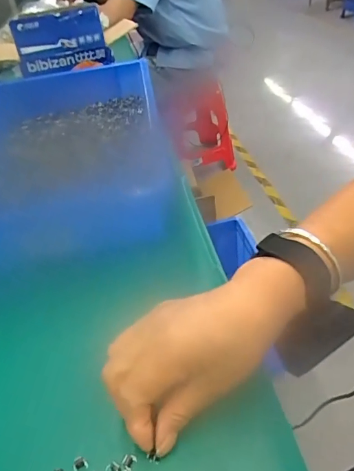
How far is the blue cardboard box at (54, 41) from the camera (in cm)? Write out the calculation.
Edges: (16, 47), (103, 32)
Actual span ≈ 16.2 cm
Span in the image = sqrt((103 - 16)^2 + (47 - 32)^2) = 88 px
Focal length ≈ 400 px
Depth = focal length * actual span / span in the image = 400 * 16.2 / 88 = 73.6 cm
